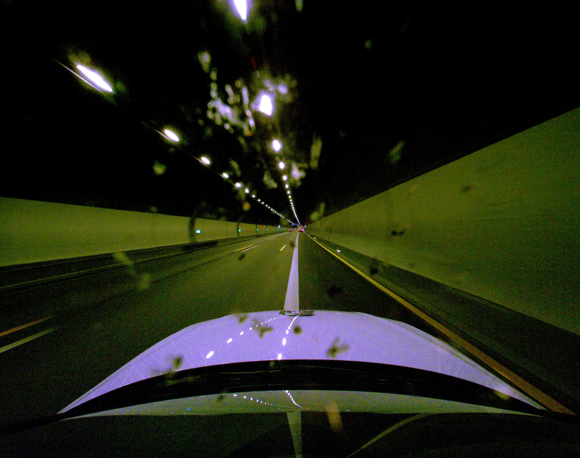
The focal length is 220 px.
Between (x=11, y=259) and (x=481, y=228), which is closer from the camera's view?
(x=481, y=228)

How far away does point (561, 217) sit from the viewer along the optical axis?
10.6 ft

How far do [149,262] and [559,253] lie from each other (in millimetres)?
12950

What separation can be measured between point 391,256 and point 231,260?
23.8 ft

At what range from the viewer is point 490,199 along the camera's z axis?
4.39 m

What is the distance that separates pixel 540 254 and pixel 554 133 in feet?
5.96

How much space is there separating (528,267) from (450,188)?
2468mm

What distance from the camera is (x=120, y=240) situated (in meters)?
15.8

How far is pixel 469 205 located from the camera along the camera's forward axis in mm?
4927

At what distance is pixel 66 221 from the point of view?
12058 mm

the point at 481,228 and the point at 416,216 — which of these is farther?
the point at 416,216

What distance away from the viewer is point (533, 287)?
3438mm

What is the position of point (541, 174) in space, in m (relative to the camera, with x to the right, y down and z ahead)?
(3.92, -0.84, 3.43)

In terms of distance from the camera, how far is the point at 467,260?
4.86 meters

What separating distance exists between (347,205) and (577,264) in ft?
43.1

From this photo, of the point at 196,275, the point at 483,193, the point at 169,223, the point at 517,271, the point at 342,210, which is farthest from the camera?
the point at 169,223

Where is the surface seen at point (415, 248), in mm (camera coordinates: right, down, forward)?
(3947, 659, 7057)

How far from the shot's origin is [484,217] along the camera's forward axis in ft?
14.9

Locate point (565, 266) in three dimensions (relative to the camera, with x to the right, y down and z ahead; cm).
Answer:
(390, 55, 311)

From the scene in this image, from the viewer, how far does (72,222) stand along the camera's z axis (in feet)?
40.7

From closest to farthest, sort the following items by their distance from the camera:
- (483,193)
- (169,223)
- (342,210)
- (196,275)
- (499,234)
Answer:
(499,234) → (483,193) → (196,275) → (342,210) → (169,223)

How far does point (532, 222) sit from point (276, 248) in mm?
14692

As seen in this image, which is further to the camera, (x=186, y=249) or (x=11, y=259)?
(x=186, y=249)
